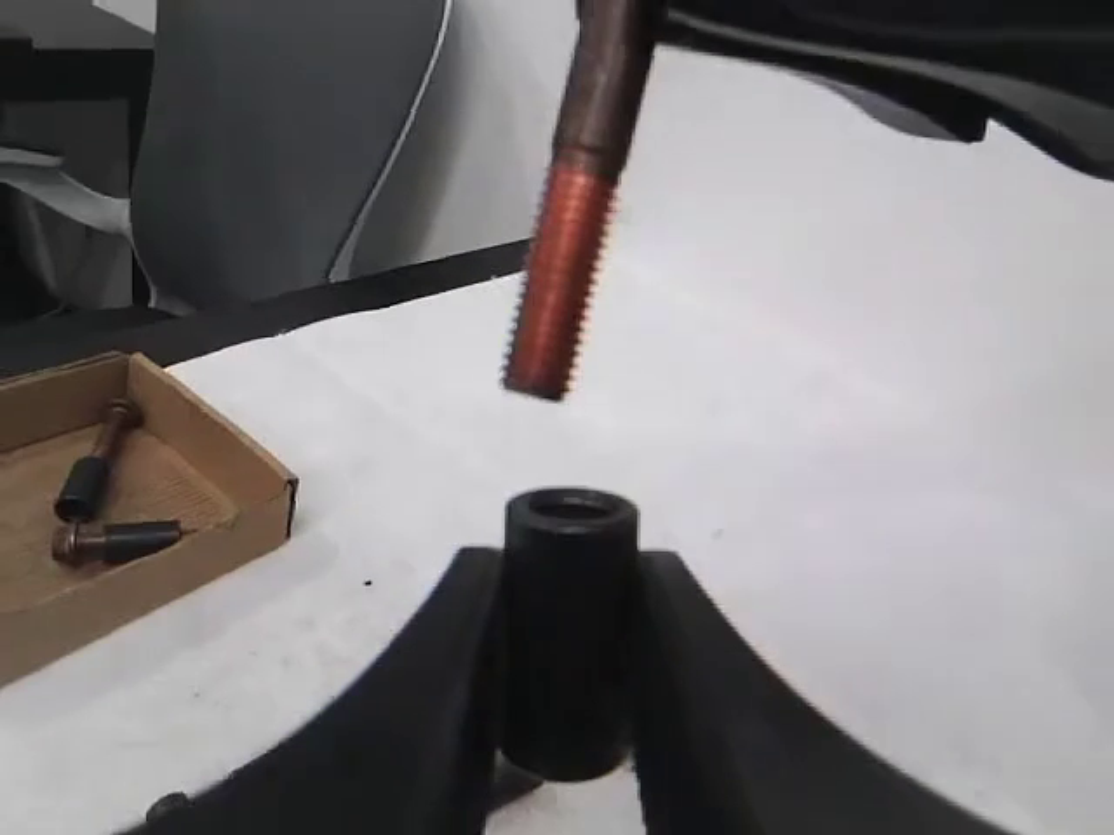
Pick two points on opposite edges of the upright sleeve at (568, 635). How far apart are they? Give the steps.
Actual size ≈ 3.7 cm
Edges: (566, 782), (572, 488)
Apparent size = sqrt((572 - 566)^2 + (782 - 488)^2) = 294 px
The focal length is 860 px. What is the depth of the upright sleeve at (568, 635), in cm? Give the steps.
Distance = focal length * actual size / apparent size = 860 * 3.7 / 294 = 10.8 cm
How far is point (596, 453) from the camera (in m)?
0.584
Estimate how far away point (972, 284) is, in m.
0.686
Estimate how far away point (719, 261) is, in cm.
82.9
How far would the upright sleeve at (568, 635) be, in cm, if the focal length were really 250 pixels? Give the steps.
Distance = focal length * actual size / apparent size = 250 * 3.7 / 294 = 3.1 cm
